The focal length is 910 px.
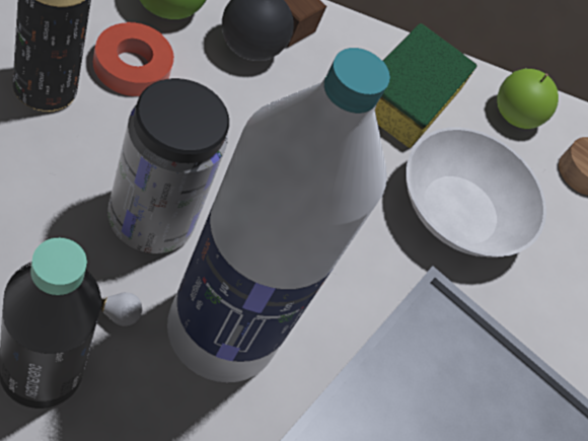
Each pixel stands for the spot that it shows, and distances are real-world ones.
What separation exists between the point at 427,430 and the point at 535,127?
1.134 ft

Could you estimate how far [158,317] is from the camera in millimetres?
698

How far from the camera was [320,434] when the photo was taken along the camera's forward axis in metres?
0.684

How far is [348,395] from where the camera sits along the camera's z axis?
2.318 feet

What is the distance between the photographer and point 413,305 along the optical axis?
767 millimetres

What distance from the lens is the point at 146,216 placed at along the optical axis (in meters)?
0.675

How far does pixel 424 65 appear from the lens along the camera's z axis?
869 millimetres

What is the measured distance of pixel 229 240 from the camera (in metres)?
0.546

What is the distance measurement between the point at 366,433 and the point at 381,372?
0.053m

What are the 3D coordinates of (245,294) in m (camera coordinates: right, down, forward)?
(-0.030, 0.046, 0.573)

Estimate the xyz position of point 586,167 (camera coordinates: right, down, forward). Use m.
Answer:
(0.284, -0.051, 0.882)

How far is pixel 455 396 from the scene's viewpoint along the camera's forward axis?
2.406 ft

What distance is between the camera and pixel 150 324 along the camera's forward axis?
0.693 metres

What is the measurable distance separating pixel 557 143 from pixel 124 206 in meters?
0.466

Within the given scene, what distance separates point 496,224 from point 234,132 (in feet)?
0.832

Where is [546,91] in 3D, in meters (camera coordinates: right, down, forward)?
(0.245, -0.125, 0.878)
